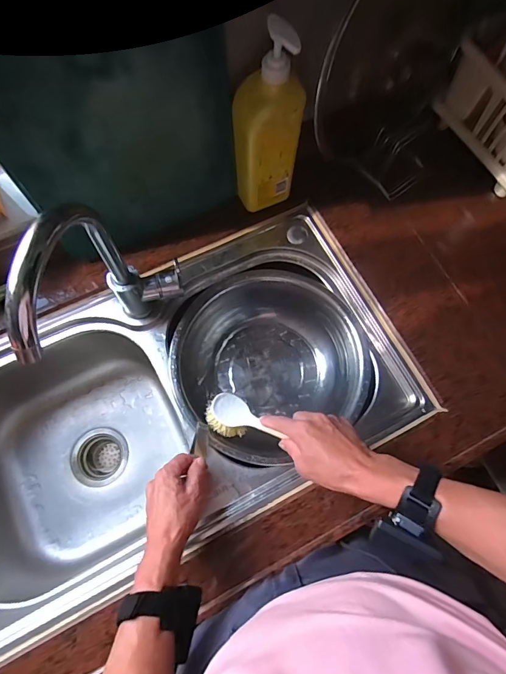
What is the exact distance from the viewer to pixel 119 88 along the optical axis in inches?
18.10

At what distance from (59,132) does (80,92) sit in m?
0.05

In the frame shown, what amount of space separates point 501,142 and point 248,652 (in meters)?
0.80

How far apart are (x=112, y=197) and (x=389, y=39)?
465 mm

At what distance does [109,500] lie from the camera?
2.434ft

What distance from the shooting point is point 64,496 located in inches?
29.32

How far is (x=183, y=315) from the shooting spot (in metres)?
0.66

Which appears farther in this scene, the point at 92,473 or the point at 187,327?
the point at 92,473

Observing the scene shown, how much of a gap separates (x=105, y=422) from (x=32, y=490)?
0.573 feet

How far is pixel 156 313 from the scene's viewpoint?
65.6 cm

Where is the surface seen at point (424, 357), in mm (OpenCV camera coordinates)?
(270, 32, 617)

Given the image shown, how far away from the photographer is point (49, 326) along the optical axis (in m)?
0.62

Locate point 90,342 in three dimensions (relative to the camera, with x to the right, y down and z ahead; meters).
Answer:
(-0.324, 0.010, 0.781)

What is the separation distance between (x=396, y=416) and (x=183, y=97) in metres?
0.54

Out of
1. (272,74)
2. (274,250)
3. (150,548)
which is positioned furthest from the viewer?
(274,250)

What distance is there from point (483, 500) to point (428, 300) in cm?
36.4

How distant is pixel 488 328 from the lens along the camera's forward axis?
2.090 feet

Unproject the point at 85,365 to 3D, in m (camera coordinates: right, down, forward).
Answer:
(-0.338, 0.057, 0.792)

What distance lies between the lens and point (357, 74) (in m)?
0.54

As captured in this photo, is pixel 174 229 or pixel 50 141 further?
pixel 174 229

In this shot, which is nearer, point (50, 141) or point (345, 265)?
point (50, 141)

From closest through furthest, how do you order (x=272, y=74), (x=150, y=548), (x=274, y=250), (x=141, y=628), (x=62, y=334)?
(x=141, y=628) < (x=150, y=548) < (x=272, y=74) < (x=62, y=334) < (x=274, y=250)

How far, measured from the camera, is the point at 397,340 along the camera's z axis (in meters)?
0.63
